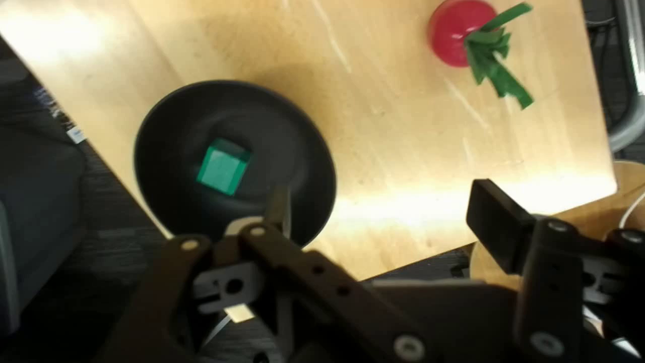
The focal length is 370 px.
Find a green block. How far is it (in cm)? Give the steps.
Pixel: (224, 163)
Endpoints: (213, 188), (233, 143)
Span in the image = √((233 − 213)² + (188 − 143)²) = 49 px
Physical span ≈ 4.7 cm
Distance = focal length × physical span / span in the image = 370 × 4.7 / 49 = 35.5 cm
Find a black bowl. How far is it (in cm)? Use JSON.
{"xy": [229, 110], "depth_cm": 34.4}
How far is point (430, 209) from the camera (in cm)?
37.6
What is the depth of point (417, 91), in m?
0.33
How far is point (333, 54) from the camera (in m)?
0.33
